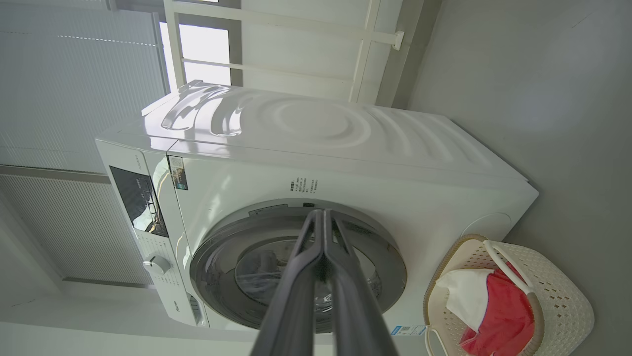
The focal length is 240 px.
I need the actual distance from the spot at pixel (x=287, y=60) to the spot at pixel (x=248, y=76), not the on-screen one.
A. 0.681 m
B. 0.219 m
C. 0.386 m
-> B.
Is the spot at pixel (x=248, y=76) nearer the camera than the spot at pixel (x=364, y=148), or is it the reverse?
A. the spot at pixel (x=248, y=76)
B. the spot at pixel (x=364, y=148)
-> B.
Depth to the spot at pixel (x=239, y=234), please.
A. 0.105 m
B. 0.452 m
C. 0.051 m
D. 0.218 m
-> B.
The spot at pixel (x=389, y=35) or the spot at pixel (x=215, y=198), which one's closer?
A. the spot at pixel (x=389, y=35)
B. the spot at pixel (x=215, y=198)
-> B.
How far away from the viewer does the spot at pixel (x=287, y=60) sit?
A. 2.543 m
B. 0.616 m
C. 1.251 m
-> C.
The spot at pixel (x=390, y=33): less than 3 m from camera?
A. No
B. Yes
-> B.
